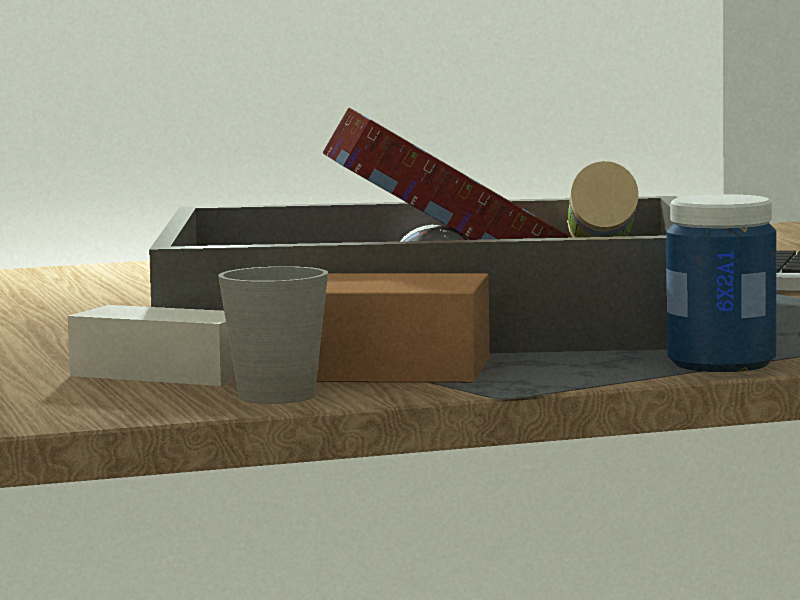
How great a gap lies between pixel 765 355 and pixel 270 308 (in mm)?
323

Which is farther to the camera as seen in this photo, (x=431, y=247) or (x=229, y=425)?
(x=431, y=247)

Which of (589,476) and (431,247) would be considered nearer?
(431,247)

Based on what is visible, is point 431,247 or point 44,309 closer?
point 431,247

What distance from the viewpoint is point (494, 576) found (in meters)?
4.207

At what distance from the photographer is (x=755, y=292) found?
1.575 metres

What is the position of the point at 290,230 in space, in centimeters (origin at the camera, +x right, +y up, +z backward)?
(-8.3, 5.3, -190.9)

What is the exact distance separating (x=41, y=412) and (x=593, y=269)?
1.280ft

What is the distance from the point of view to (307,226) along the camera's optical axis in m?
1.908

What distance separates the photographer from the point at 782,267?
1951 mm

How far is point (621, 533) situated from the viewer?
14.718ft

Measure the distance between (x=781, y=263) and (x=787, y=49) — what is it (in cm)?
482.8

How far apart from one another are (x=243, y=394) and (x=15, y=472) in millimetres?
159

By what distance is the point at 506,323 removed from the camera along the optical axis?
1.671 meters

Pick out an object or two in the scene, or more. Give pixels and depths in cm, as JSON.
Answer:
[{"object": "bottle", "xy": [602, 201], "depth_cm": 176.8}]

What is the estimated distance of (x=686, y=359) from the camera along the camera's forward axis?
1588 mm

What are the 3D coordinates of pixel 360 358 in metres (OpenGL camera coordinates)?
(-0.025, -0.037, -1.573)

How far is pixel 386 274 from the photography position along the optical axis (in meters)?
1.647
